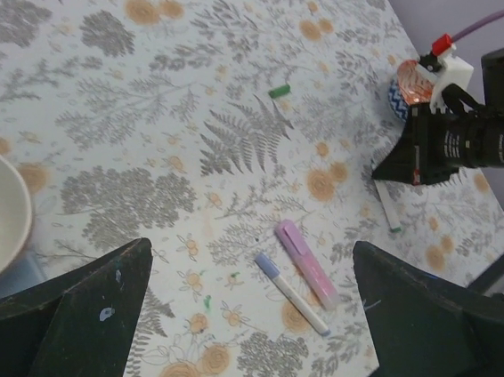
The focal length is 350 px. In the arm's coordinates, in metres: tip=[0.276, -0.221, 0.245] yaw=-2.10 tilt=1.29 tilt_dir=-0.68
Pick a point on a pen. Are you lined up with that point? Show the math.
Pen: at (266, 265)
Going straight down, the gripper lands at: (148, 299)
Gap right in the image ≈ 0.123 m
Gap up in the image ≈ 0.043 m
Image right, in the arm's axes = (cos(yaw), sin(yaw)) = (cos(-2.10), sin(-2.10)) = (-0.505, -0.863)
Image up, in the arm's axes = (-sin(yaw), cos(yaw)) = (0.863, -0.505)
Move = gap right × image right + gap up × image up = 0.123 × (-0.505, -0.863) + 0.043 × (0.863, -0.505) = (-0.025, -0.128) m
Target = tip + move = (0.276, -0.221) + (-0.025, -0.128) = (0.251, -0.349) m
Distance to move = √((-0.025)² + (-0.128)²) = 0.130 m
Lined up (within 0.02 m)? 0.130 ≥ 0.02, so no
